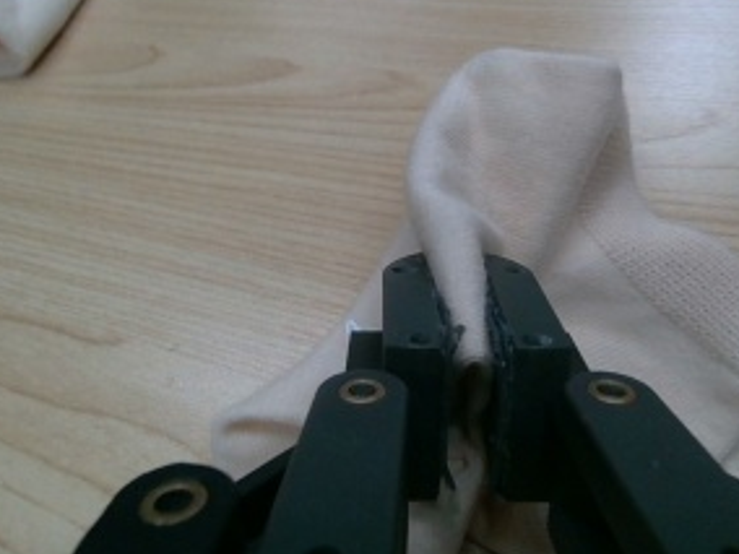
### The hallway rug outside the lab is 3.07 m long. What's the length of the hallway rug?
3.07 m

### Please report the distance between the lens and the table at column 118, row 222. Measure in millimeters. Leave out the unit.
151

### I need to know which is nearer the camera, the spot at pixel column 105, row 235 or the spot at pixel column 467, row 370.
spot at pixel column 467, row 370

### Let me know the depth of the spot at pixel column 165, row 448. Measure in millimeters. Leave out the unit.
116

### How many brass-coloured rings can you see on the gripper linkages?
Three brass rings

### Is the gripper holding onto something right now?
Yes, it has a fold of pale fabric pinched between its jaws.

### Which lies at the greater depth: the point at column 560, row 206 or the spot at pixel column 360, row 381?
point at column 560, row 206

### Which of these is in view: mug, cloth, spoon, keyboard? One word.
Cloth

